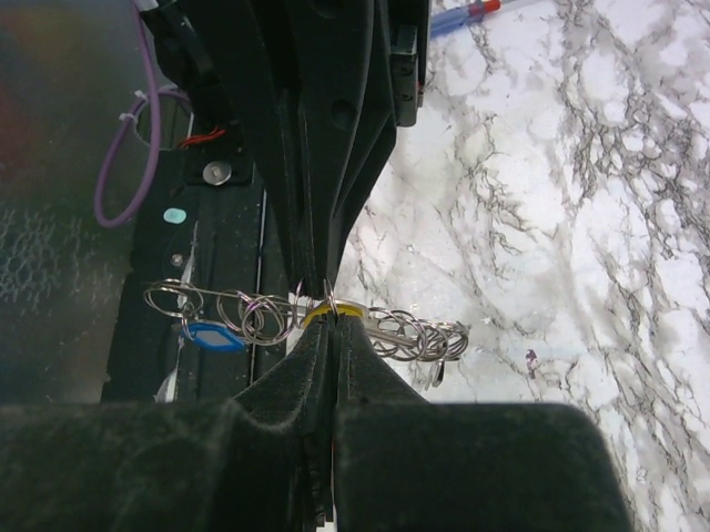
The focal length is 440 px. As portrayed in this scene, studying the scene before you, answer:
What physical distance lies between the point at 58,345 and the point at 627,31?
712 mm

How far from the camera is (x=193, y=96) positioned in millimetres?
438

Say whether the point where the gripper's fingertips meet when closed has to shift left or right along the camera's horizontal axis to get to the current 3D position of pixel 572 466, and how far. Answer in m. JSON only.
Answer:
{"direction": "right", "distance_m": 0.021}

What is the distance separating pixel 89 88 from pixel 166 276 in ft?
0.94

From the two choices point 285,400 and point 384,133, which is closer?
point 285,400

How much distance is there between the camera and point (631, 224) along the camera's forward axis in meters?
0.41

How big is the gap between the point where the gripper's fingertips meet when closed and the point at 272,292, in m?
0.27

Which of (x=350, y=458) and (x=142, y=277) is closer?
(x=350, y=458)

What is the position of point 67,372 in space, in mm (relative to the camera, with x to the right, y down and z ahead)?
(-252, 90, 372)

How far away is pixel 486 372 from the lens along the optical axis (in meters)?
0.36

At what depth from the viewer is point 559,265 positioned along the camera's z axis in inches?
15.75

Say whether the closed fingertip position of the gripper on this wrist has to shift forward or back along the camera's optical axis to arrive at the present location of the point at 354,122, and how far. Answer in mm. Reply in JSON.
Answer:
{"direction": "back", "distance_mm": 18}

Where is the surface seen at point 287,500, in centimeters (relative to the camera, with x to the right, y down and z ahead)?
(-0.9, 3.1, 5.7)

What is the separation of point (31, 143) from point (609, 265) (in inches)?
24.40

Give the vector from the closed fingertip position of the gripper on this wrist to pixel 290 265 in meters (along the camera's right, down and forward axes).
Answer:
(-0.021, -0.021, 0.020)

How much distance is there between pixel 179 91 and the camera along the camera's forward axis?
0.51 meters

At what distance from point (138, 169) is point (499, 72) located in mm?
421

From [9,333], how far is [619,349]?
539 millimetres

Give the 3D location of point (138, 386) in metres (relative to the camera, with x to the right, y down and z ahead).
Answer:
(-0.187, 0.099, 0.365)

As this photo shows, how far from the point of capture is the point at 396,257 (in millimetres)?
409

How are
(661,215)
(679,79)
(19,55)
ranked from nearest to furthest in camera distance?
1. (661,215)
2. (679,79)
3. (19,55)

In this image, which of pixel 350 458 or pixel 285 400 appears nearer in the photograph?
pixel 350 458

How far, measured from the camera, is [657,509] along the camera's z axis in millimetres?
316

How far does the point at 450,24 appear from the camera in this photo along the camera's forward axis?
53.0cm

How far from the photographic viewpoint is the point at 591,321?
14.83 inches

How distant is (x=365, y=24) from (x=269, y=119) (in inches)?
1.71

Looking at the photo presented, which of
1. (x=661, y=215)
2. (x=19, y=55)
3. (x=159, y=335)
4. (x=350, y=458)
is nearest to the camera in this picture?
(x=350, y=458)
